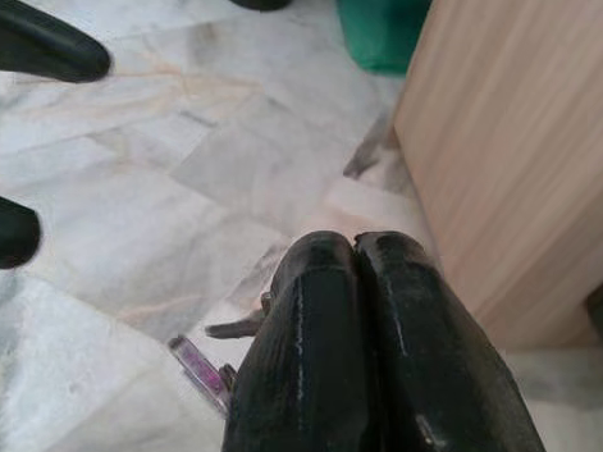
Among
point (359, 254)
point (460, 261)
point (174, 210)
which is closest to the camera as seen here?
point (359, 254)

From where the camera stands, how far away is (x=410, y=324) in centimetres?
6.3

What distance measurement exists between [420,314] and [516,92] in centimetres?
75.3

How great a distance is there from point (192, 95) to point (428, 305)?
4.239ft

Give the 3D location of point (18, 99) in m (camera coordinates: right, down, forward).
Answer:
(-0.632, -0.284, 1.213)

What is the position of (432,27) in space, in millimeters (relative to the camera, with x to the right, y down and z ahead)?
(253, -383, 985)

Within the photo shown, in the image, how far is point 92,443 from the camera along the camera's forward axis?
0.80 metres

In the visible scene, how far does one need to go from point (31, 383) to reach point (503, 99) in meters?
0.85

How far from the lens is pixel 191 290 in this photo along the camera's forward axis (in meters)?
0.97

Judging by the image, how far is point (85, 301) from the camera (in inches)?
36.75

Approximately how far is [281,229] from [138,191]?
30.2 cm

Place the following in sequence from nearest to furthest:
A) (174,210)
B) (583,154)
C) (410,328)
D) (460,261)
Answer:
(410,328) < (583,154) < (460,261) < (174,210)

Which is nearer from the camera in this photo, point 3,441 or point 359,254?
point 359,254

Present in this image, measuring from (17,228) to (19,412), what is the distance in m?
0.78

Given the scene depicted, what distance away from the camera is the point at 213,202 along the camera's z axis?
3.584 feet

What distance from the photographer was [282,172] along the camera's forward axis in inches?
45.95

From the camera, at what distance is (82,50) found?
8.04 inches

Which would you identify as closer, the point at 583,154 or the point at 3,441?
the point at 583,154

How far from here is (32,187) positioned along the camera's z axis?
106.8 centimetres

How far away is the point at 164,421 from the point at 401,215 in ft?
2.06

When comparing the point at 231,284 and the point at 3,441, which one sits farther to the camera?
the point at 231,284

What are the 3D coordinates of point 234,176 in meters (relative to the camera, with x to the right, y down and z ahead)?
(-0.144, -0.108, 1.145)

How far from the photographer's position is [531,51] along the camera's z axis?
0.69 metres
